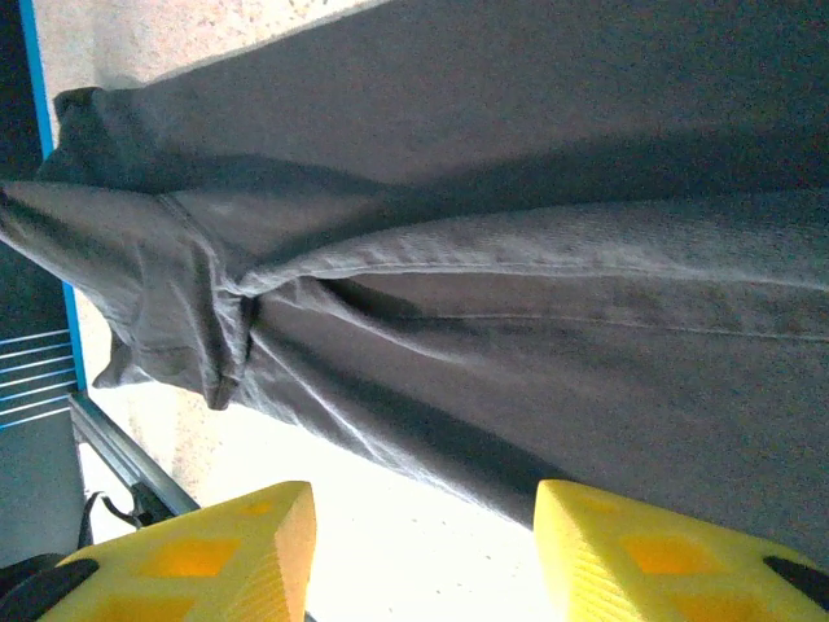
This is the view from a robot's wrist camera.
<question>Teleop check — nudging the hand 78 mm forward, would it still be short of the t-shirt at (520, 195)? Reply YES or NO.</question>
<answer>YES.</answer>
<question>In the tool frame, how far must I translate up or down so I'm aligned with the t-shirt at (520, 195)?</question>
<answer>Up 30 mm.</answer>
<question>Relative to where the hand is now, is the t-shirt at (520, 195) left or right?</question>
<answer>Right.</answer>
